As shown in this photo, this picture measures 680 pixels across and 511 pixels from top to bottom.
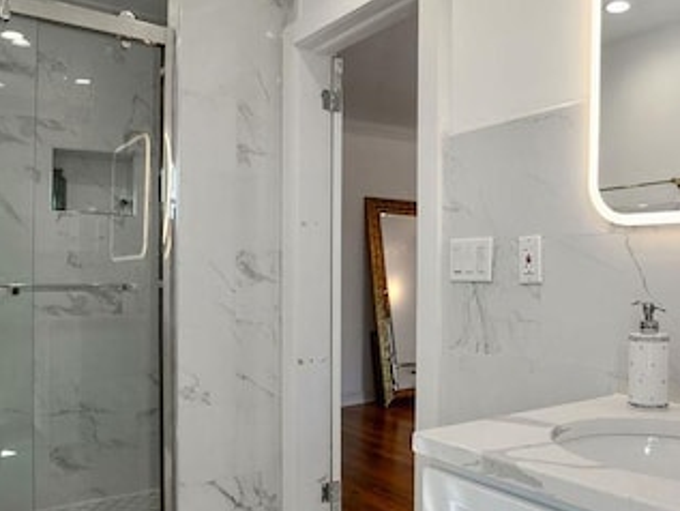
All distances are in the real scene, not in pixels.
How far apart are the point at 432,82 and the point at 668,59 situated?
680 millimetres

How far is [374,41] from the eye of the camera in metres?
3.33

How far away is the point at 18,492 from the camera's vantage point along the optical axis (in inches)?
101

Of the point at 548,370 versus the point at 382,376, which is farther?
the point at 382,376

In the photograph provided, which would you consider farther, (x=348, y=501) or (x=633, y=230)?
(x=348, y=501)

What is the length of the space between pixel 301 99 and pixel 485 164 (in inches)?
41.6

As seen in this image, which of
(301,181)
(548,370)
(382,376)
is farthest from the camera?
(382,376)

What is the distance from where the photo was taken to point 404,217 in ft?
17.1

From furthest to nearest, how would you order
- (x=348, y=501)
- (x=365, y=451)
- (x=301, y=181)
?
(x=365, y=451)
(x=348, y=501)
(x=301, y=181)

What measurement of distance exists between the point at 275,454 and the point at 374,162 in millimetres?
3045

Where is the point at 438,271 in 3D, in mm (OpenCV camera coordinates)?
(276, 46, 1729)

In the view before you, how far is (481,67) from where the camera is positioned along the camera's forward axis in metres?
1.64

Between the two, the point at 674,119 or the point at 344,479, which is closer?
the point at 674,119

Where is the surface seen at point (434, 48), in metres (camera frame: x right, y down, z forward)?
(0.27, -0.57, 1.76)

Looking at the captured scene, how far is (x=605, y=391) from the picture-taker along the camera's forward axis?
1287mm

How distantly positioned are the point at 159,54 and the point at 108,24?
20cm

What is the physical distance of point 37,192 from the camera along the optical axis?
2661mm

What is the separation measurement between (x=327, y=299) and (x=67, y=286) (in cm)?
105

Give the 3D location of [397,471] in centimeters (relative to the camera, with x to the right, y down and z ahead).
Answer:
(31, 113, 327)

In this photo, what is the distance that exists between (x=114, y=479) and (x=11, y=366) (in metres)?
0.60

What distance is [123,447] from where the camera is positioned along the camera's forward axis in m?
2.67

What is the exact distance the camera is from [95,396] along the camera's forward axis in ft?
8.89

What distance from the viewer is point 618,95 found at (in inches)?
50.9
